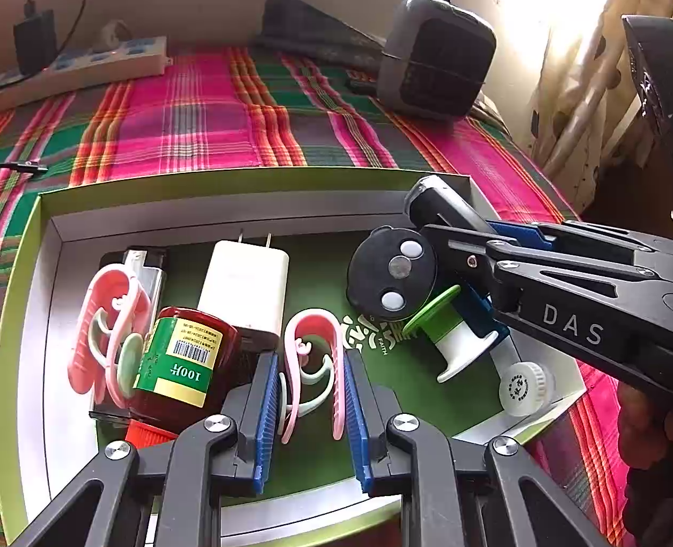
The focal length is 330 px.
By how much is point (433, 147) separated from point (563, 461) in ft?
0.889

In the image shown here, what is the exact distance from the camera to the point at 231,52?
323mm

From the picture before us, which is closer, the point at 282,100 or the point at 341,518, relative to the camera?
the point at 341,518

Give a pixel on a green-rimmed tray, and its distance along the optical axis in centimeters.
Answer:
[39,254], 10.1 centimeters

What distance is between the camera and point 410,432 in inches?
2.97

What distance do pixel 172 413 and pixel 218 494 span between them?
30 mm

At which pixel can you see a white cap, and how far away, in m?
(522, 388), 0.134 m

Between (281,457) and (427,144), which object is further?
(427,144)

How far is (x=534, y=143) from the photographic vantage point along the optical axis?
1.487 ft

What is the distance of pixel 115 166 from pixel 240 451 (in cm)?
18.9

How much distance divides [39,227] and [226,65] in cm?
28.5

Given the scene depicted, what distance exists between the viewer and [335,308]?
151mm

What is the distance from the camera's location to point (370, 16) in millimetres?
365

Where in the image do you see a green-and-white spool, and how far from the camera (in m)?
(447, 334), 0.139 m

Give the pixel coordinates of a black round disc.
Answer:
(391, 275)

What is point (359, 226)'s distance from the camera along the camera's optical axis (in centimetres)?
18.4

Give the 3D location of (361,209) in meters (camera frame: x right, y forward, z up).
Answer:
(0.014, 0.179, 0.035)

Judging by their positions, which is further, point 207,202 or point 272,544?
point 207,202

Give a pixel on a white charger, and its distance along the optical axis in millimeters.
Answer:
(246, 286), 122 millimeters

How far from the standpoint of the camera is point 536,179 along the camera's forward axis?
1.100 ft

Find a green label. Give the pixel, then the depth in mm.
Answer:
(184, 366), 87 mm

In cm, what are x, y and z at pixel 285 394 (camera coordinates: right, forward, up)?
(-1.7, 10.9, -4.2)

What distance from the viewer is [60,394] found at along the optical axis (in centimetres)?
9.1
